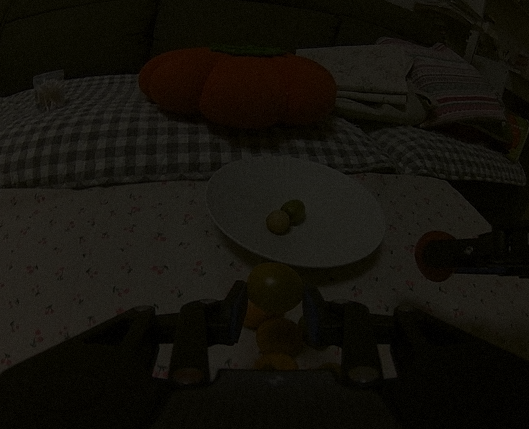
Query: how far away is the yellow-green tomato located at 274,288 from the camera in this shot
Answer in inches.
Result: 5.7 inches.
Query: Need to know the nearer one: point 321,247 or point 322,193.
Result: Point 321,247.
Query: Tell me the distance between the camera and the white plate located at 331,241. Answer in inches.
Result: 13.0 inches.
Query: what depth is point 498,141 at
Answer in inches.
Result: 26.9 inches.
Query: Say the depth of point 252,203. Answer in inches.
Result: 14.2 inches.
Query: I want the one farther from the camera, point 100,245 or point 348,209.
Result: Point 348,209.
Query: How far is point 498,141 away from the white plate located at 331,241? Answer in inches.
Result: 30.4 inches.
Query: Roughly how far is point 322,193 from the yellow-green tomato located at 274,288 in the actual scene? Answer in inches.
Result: 10.5 inches.
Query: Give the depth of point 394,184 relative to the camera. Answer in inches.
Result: 18.3 inches.
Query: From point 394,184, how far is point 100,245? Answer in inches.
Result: 17.4 inches.
